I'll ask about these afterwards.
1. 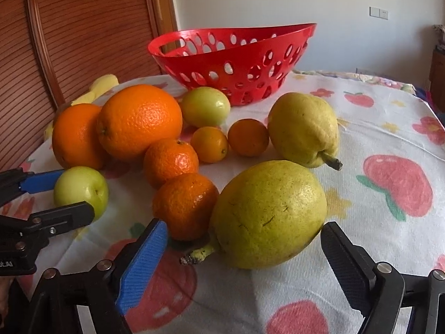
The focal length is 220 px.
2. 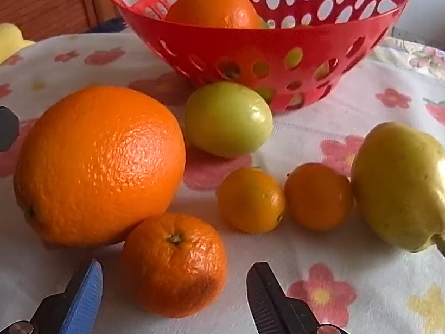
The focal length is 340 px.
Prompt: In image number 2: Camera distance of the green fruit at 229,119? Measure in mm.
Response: 191

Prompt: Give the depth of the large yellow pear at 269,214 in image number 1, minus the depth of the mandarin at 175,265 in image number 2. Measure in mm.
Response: -29

